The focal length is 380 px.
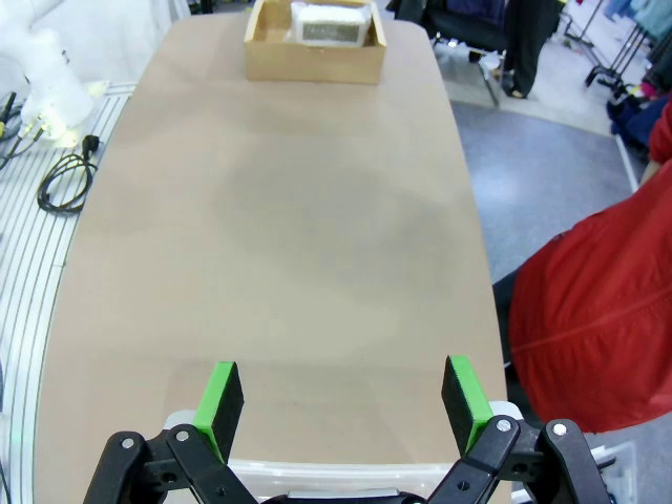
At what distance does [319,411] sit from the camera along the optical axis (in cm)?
40.5

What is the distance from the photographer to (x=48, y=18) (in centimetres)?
106.3

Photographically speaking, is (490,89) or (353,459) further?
(490,89)

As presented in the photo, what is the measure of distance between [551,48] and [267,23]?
3032 millimetres

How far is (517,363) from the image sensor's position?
63.1 centimetres

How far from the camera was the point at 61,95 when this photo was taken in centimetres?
63.6

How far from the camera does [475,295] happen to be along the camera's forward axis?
486 millimetres

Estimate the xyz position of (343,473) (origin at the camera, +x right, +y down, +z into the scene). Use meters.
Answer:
(0.006, 0.180, 0.289)

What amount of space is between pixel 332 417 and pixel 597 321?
375 millimetres

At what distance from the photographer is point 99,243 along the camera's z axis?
0.47m

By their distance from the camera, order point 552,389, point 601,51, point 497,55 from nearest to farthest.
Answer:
point 552,389
point 497,55
point 601,51

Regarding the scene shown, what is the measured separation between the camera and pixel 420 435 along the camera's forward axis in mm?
400

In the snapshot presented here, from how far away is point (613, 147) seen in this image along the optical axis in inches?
81.81

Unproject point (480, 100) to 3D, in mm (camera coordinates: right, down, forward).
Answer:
(860, -954, 2041)

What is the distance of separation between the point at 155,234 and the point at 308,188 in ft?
0.73

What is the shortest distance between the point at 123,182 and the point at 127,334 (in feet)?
0.80

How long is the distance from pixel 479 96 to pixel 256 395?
223.0cm

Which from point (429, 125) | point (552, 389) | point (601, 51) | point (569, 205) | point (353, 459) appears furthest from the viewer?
point (601, 51)

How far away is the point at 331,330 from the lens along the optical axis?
0.45m

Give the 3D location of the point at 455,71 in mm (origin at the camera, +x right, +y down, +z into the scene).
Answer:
(754, -1193, 2148)

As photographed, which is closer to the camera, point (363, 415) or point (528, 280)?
point (363, 415)

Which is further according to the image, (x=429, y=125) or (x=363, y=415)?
(x=429, y=125)

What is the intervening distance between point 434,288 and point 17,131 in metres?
1.05
